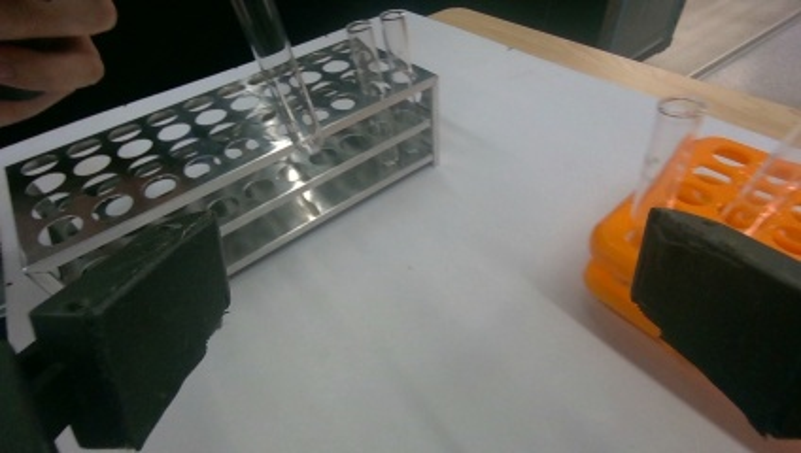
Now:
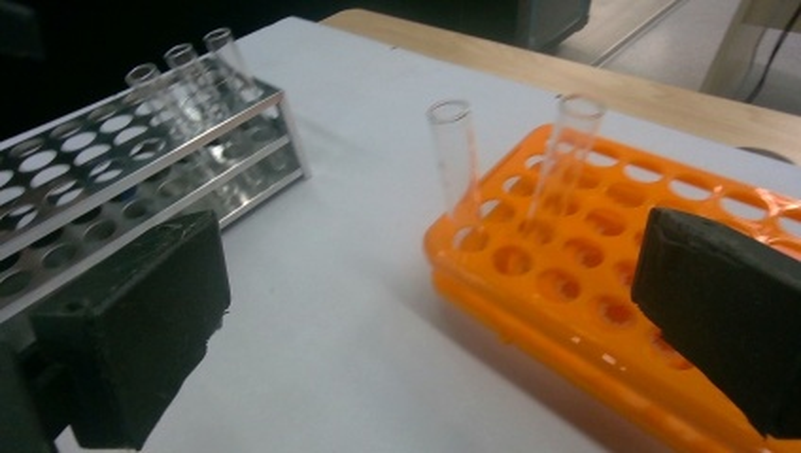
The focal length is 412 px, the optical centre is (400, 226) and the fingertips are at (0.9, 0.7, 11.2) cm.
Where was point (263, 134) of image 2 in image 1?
[409, 117]
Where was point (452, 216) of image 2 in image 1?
[634, 211]
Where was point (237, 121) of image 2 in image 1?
[391, 101]
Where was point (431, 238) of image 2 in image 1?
[603, 230]
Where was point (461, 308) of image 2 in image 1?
[609, 305]
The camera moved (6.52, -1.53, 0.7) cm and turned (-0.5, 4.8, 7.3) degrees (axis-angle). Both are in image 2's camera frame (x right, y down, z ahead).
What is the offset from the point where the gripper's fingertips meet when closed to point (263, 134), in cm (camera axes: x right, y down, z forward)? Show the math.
Same point in image 1: (409, 117)
Lens distortion: small
Without the rotation = (409, 117) rotated by (0.5, -4.8, -7.3) degrees = (360, 115)
Parallax in x = 360 - 263 = 97 px
Pixels from centre = 360 - 400 = -40 px
Depth = (focal length * move right - pixels from centre * move ahead) / parallax = (412 * 6.52 - (-40) * 0.7) / 97 = (2686.24 - (-28)) / 97 = 2714.24 / 97 = 28.0 cm
Right of the camera = (x - centre x) * depth / focal length = (263 - 400) * 28.0 / 412 = -9.3 cm
Down from the camera = (y - centre y) * depth / focal length = (134 - 226) * 28.0 / 412 = -6.3 cm
Offset = (right, down, depth) - fingertips = (-9.3, -6.3, 28.0) - (0.9, 0.7, 11.2) = (-10.2, -7.0, 16.8) cm
Between the fingers? no
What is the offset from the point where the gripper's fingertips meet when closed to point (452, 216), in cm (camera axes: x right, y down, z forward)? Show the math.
Same point in image 1: (634, 211)
Lens distortion: small
Without the rotation = (634, 211) rotated by (0.5, -4.8, -7.3) degrees = (587, 182)
Parallax in x = 587 - 452 = 135 px
Pixels from centre = 587 - 400 = 187 px
Depth = (focal length * move right - pixels from centre * move ahead) / parallax = (412 * 6.52 - 187 * 0.7) / 135 = (2686.24 - 130.9) / 135 = 2555.34 / 135 = 18.9 cm
Right of the camera = (x - centre x) * depth / focal length = (452 - 400) * 18.9 / 412 = 2.4 cm
Down from the camera = (y - centre y) * depth / focal length = (216 - 226) * 18.9 / 412 = -0.5 cm
Offset = (right, down, depth) - fingertips = (2.4, -0.5, 18.9) - (0.9, 0.7, 11.2) = (1.5, -1.2, 7.7) cm
Between the fingers? no
